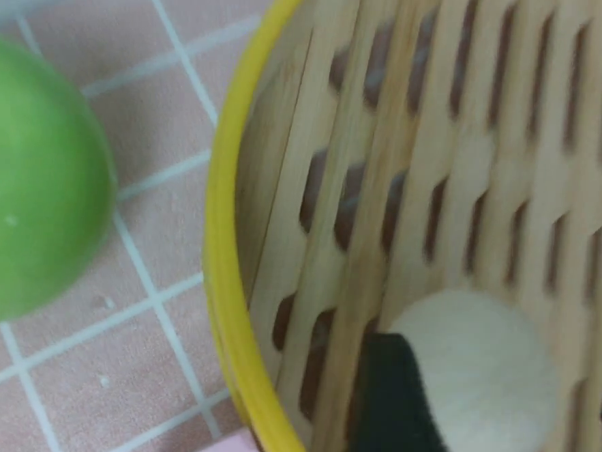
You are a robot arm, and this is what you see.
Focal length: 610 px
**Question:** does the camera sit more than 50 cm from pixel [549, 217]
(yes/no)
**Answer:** No

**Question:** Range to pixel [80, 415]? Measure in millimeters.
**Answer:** Approximately 204 mm

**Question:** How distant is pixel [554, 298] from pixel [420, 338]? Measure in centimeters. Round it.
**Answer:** Approximately 7 cm

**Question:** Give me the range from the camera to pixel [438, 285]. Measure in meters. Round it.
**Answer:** Approximately 0.20 m

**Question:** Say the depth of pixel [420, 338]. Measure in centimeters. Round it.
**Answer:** Approximately 17 cm

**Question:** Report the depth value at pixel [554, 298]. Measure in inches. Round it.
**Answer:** Approximately 8 in

